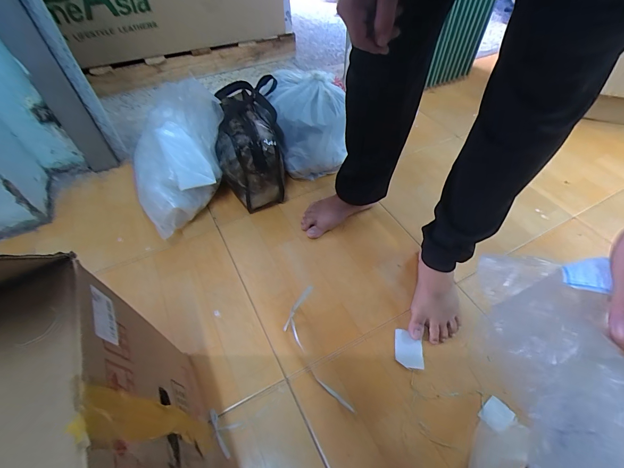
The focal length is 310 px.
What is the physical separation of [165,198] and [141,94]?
0.800 meters

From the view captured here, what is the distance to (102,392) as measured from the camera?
260 millimetres

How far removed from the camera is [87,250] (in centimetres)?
65.0

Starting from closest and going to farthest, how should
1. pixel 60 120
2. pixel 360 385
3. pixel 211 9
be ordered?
pixel 360 385, pixel 60 120, pixel 211 9

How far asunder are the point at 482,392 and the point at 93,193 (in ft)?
3.365

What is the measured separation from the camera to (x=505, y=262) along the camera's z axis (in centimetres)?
35.9

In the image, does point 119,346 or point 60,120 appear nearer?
point 119,346

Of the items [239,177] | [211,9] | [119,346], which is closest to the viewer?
[119,346]

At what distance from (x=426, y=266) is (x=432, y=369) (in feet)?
0.623

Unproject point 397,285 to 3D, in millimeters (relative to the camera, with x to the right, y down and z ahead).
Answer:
(183, 111, 661)

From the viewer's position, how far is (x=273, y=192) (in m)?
0.761

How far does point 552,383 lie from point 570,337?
0.182 ft

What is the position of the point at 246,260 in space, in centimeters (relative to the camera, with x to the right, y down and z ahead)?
(-15.1, 6.1, 71.2)

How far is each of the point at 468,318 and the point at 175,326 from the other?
1.855 ft

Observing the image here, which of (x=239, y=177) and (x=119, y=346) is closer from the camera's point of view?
(x=119, y=346)

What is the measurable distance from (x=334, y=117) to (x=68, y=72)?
2.224ft

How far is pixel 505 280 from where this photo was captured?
35.2 cm

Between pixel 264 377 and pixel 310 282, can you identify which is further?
pixel 310 282

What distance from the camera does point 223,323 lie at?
610 mm

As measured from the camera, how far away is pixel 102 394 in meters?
0.259

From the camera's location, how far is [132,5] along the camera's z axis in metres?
1.075

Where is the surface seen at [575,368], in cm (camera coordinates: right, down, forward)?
(22.4, 11.4, 26.3)

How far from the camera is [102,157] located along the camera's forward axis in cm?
90.2
